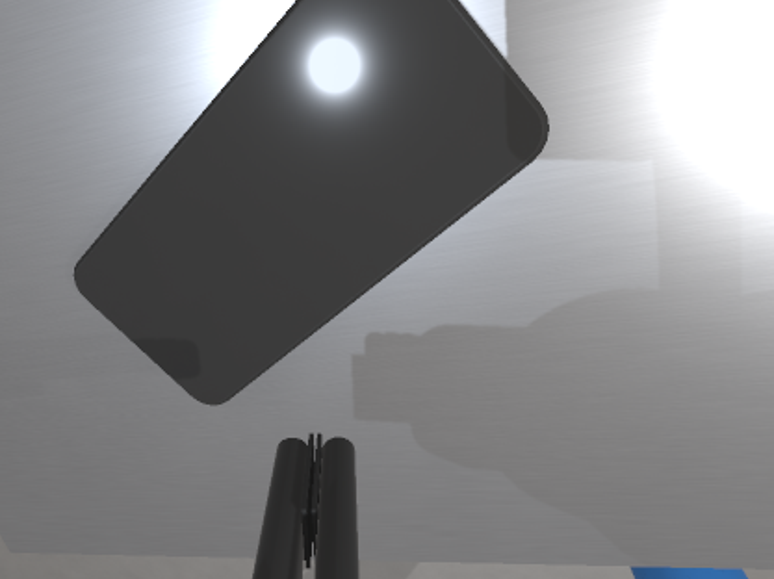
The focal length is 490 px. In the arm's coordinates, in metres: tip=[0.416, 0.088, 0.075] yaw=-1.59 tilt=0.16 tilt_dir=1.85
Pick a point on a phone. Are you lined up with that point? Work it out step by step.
Phone: at (314, 171)
Where the gripper would land: (354, 328)
Offset right in the picture ≈ -0.009 m
Offset up in the picture ≈ 0.055 m
Picture right, in the arm's axes = (cos(yaw), sin(yaw)) = (cos(-1.59), sin(-1.59)) = (-0.019, -1.000)
Picture up, in the arm's axes = (-sin(yaw), cos(yaw)) = (1.000, -0.019)
Move = offset right × picture right + offset up × picture up = -0.009 × (-0.019, -1.000) + 0.055 × (1.000, -0.019) = (0.055, 0.008) m
Target = tip + move = (0.416, 0.088) + (0.055, 0.008) = (0.471, 0.096) m
Distance to move = √(0.055² + 0.008²) = 0.056 m
Lined up (within 0.02 m)? 0.056 ≥ 0.02, so no
